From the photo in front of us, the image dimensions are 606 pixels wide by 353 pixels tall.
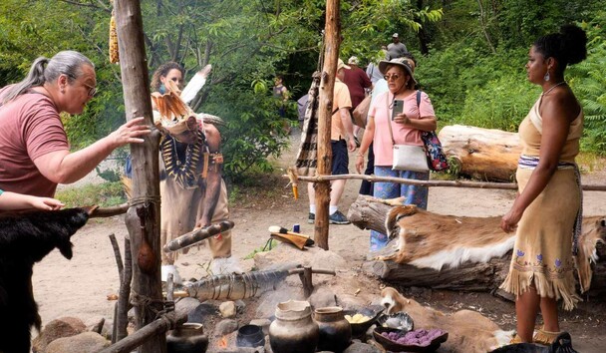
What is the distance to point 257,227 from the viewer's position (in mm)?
8734

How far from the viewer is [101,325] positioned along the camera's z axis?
4672mm

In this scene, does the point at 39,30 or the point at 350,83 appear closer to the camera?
the point at 39,30

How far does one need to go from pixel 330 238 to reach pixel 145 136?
4.82m

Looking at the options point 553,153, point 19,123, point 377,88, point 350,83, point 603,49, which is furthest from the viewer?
point 603,49

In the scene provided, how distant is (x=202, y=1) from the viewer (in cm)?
879

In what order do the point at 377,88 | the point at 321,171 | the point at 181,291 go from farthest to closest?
1. the point at 377,88
2. the point at 321,171
3. the point at 181,291

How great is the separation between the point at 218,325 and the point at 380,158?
2191 mm

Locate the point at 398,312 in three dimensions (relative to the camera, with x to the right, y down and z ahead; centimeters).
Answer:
(69, 98, 480)

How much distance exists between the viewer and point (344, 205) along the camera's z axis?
9.52 meters

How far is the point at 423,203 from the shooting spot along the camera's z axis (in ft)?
20.3

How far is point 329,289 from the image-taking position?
5254mm

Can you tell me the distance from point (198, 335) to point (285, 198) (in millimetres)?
6565

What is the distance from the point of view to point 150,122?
3180mm

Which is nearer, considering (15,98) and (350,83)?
(15,98)

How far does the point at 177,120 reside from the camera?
5.51 meters

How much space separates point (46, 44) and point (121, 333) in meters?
6.85

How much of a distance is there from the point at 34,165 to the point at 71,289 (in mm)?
3347

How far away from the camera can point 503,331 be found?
15.2 ft

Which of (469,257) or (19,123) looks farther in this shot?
(469,257)

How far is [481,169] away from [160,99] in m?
6.39

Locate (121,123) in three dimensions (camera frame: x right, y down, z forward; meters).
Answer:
(-2.58, -0.76, 9.43)

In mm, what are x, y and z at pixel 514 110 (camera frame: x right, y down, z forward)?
(4228, -1323, 13266)
